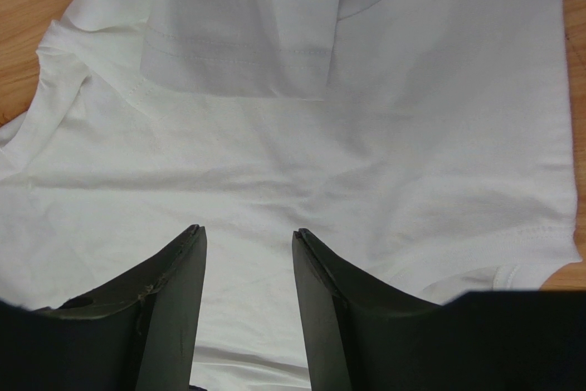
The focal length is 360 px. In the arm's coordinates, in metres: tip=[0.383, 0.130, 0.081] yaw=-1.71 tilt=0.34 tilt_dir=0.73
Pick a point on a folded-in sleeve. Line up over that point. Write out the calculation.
Folded-in sleeve: at (240, 56)
Where the gripper would land: (279, 149)
Gap right in the picture ≈ -0.016 m
Gap up in the picture ≈ 0.055 m
Picture right, in the arm's axes = (cos(yaw), sin(yaw)) = (cos(-1.71), sin(-1.71)) = (-0.139, -0.990)
Picture up, in the arm's axes = (-sin(yaw), cos(yaw)) = (0.990, -0.139)
Move = gap right × picture right + gap up × picture up = -0.016 × (-0.139, -0.990) + 0.055 × (0.990, -0.139) = (0.057, 0.008) m
Target = tip + move = (0.383, 0.130) + (0.057, 0.008) = (0.440, 0.138) m
Distance to move = √(0.057² + 0.008²) = 0.058 m
Already lined up (within 0.02 m)? 0.058 ≥ 0.02, so no
